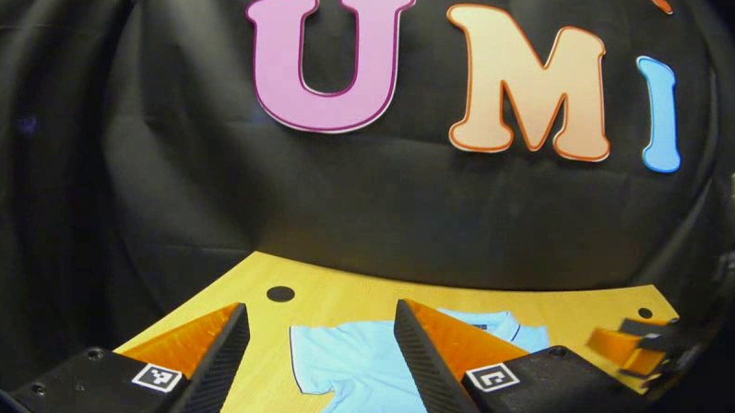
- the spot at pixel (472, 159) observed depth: 46 centimeters.
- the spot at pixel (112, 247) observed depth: 56 centimeters.
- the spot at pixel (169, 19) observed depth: 41 centimeters.
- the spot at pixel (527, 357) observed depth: 8 centimeters.
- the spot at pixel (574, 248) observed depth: 47 centimeters.
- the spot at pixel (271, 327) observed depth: 42 centimeters.
